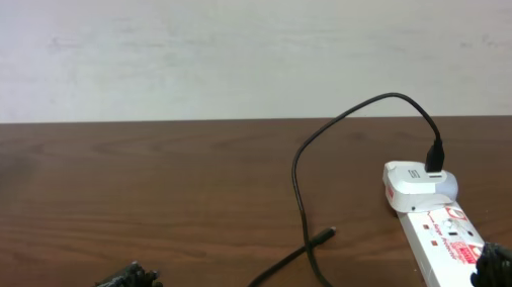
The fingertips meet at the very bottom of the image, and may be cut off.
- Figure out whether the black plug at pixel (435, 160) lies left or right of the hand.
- right
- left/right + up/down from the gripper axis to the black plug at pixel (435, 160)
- 138 millimeters right, then 65 millimeters down
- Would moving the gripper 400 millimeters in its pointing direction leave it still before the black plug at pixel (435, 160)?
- no
